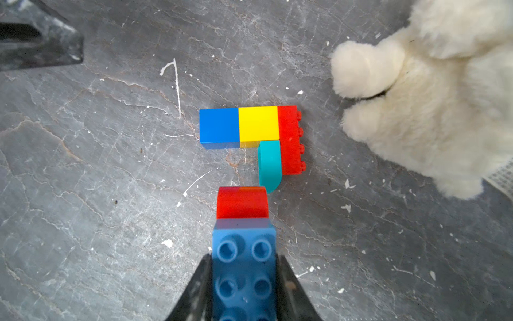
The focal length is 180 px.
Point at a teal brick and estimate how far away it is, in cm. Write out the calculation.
Pixel: (269, 163)
Endpoints: (258, 167), (281, 166)
Size in the image = √((281 − 258)² + (167 − 166)²) = 23 px
Actual size ≈ 2.2 cm
Distance from the camera = focal length × actual size ÷ size in the image = 180 × 2.2 ÷ 23 = 17.2 cm
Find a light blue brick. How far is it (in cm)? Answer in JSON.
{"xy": [244, 250], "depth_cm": 8.1}
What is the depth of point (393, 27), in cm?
21.9
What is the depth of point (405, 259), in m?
0.192
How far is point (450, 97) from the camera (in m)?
0.128
